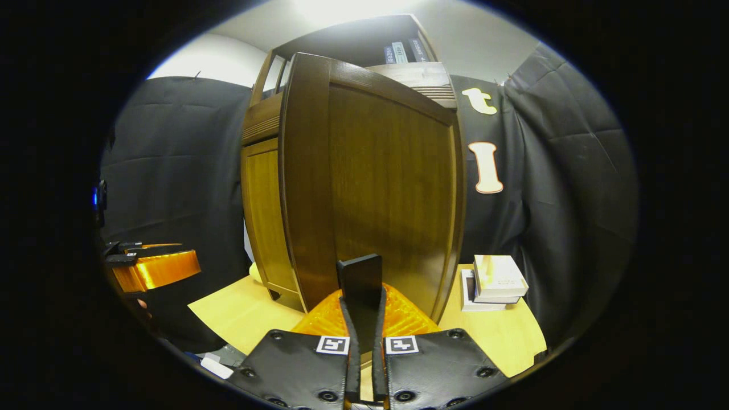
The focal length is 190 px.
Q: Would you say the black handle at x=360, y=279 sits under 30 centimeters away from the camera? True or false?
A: true
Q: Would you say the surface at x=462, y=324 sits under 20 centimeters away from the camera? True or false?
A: false
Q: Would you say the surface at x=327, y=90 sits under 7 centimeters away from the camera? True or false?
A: false
